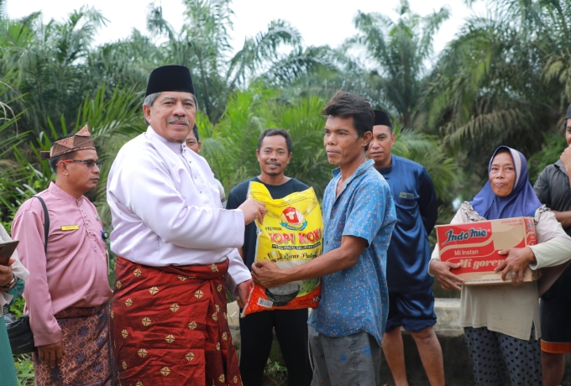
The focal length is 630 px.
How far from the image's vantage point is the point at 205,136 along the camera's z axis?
9.13 meters

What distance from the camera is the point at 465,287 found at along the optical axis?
4.12 meters

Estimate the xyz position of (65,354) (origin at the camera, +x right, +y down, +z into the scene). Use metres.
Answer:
(-1.18, 0.86, 3.39)

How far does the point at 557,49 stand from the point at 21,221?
15.0 m

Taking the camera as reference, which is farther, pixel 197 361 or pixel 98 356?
pixel 98 356

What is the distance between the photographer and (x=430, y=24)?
64.8ft

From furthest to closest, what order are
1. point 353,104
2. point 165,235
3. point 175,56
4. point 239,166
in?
point 175,56
point 239,166
point 353,104
point 165,235

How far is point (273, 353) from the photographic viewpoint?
546 centimetres

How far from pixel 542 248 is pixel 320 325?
4.94ft

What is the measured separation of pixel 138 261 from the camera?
108 inches

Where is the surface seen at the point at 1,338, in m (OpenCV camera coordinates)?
(-1.18, 0.60, 2.63)

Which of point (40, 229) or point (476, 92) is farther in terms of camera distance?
point (476, 92)

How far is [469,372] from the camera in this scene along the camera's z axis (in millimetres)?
5359

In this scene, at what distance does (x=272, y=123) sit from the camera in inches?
340

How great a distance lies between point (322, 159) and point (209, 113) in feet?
28.5

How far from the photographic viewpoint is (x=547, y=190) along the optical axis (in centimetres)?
458

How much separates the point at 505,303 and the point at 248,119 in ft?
18.1

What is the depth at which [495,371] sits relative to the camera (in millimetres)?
3984

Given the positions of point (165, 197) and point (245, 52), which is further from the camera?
point (245, 52)

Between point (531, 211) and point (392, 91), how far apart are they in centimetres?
1624

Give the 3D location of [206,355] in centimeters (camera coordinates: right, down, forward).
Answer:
(-35, 73, 284)

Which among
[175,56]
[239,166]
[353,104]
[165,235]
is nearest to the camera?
[165,235]

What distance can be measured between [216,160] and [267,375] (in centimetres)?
339
